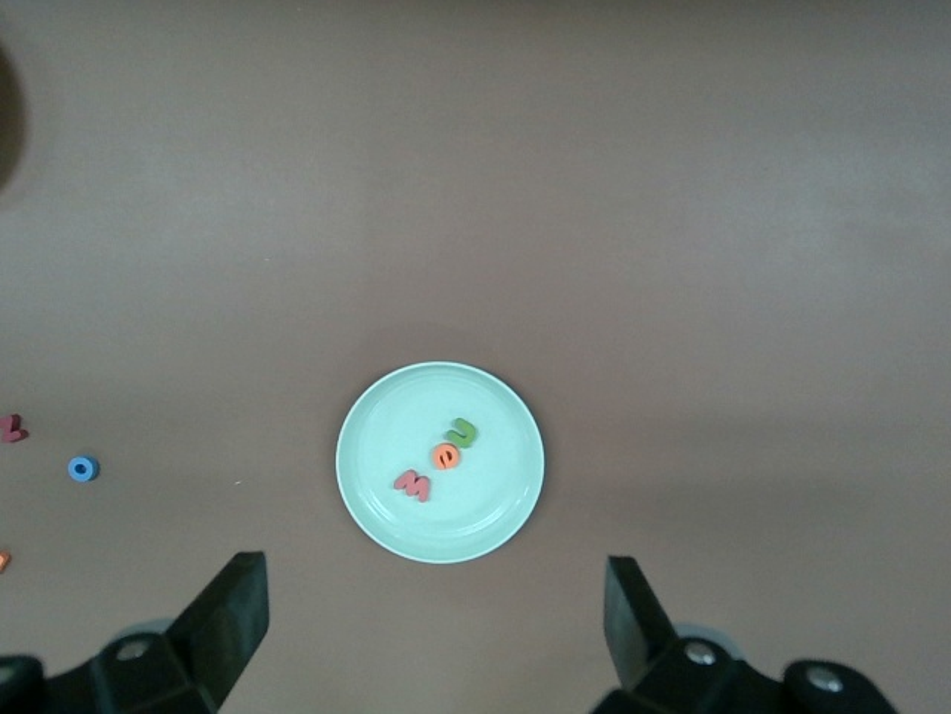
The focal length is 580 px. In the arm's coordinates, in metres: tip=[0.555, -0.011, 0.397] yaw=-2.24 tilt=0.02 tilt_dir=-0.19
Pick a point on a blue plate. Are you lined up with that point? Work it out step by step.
Blue plate: pixel (483, 499)
Going straight down, the gripper lands at: (467, 381)
Gap right in the image ≈ 0.014 m
Gap up in the image ≈ -0.119 m
Image right, in the arm's axes = (cos(yaw), sin(yaw)) = (cos(-2.24), sin(-2.24)) = (-0.620, -0.784)
Image up, in the arm's axes = (-sin(yaw), cos(yaw)) = (0.784, -0.620)
Move = gap right × image right + gap up × image up = 0.014 × (-0.620, -0.784) + (-0.119) × (0.784, -0.620) = (-0.102, 0.063) m
Target = tip + move = (0.555, -0.011) + (-0.102, 0.063) = (0.453, 0.052) m
Distance to move = √((-0.102)² + 0.063²) = 0.120 m
Lined up (within 0.02 m)? 0.120 ≥ 0.02, so no
